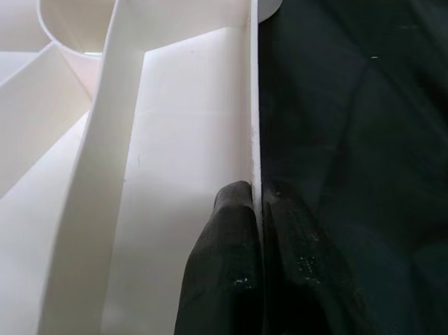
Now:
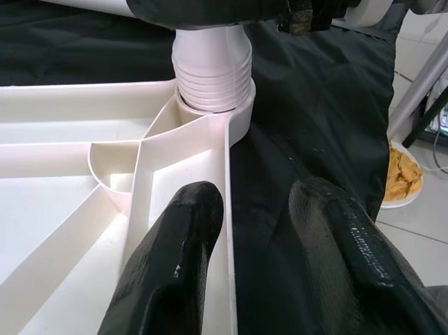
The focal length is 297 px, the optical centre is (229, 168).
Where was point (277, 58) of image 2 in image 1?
out of view
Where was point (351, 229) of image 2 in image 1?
on the gripper
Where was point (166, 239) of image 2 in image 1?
on the gripper
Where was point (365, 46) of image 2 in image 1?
out of view
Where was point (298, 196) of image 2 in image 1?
on the gripper
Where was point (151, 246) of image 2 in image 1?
on the gripper
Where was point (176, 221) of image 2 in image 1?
on the gripper
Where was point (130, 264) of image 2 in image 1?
on the gripper
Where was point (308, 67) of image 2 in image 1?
out of view
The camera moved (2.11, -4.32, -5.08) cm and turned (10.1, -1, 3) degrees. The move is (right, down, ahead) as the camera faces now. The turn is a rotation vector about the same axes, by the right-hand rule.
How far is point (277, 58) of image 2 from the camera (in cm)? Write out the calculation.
Same point in image 1: out of view, so can't triangulate
Depth by eye ~ 29.5 cm
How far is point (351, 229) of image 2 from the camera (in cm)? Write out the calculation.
Same point in image 1: it moves with the camera, so can't triangulate
Depth by eye ~ 6.6 cm
